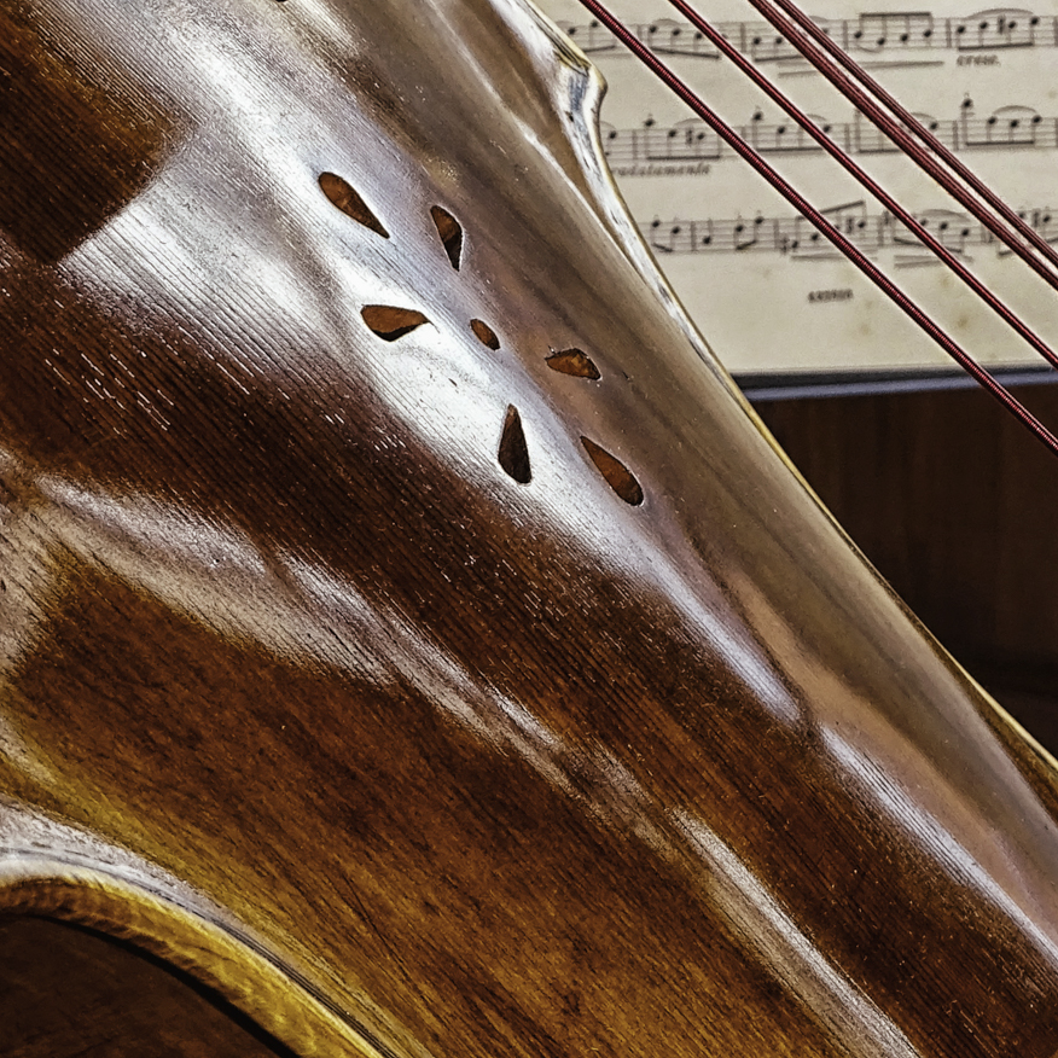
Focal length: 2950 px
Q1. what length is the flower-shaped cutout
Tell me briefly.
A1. Maybe 7.5 centimeters.

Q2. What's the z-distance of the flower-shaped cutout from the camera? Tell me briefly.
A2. It's roughly 49.9 centimeters from the lens.

